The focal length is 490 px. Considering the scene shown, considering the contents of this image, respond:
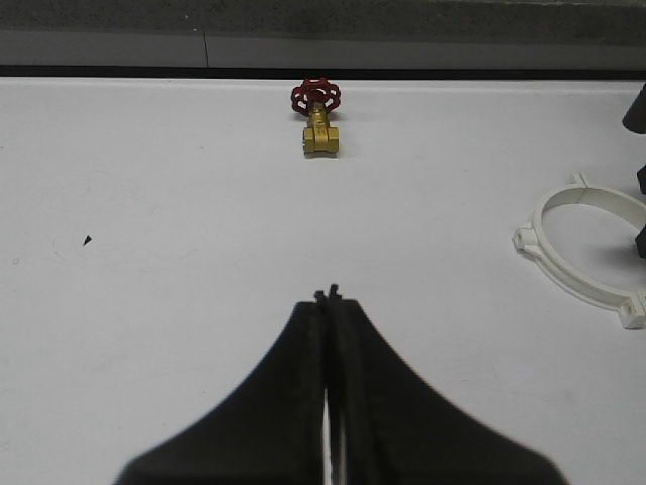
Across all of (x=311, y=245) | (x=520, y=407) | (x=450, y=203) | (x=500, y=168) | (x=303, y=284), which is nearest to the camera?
(x=520, y=407)

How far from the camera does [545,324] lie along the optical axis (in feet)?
1.237

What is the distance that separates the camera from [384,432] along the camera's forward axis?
0.219 ft

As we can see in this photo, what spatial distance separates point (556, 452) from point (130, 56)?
1.754 ft

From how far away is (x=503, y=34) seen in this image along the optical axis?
0.543 m

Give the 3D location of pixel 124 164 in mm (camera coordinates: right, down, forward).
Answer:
(-186, -52, 463)

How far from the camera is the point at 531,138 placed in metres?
0.526

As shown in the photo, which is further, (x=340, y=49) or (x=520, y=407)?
(x=340, y=49)

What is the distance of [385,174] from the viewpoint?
0.478m

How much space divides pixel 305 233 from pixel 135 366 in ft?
0.541

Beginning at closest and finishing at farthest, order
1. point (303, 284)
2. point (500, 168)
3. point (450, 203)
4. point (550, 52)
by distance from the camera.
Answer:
point (303, 284)
point (450, 203)
point (500, 168)
point (550, 52)

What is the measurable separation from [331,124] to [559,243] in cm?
24.8

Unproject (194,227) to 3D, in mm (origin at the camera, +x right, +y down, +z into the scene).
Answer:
(-110, 7, 419)

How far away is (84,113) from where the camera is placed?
0.508 metres

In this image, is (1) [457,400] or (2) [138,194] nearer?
(1) [457,400]

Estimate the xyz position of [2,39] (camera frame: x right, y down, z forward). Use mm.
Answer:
(-332, -186, 515)

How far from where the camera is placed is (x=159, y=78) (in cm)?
55.6

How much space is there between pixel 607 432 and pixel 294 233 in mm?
264

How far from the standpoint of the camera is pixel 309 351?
0.097 meters

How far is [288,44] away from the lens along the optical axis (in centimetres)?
54.3

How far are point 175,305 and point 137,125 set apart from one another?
0.219 metres

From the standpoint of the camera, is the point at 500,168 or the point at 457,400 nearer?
the point at 457,400

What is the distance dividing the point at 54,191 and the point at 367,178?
11.03 inches
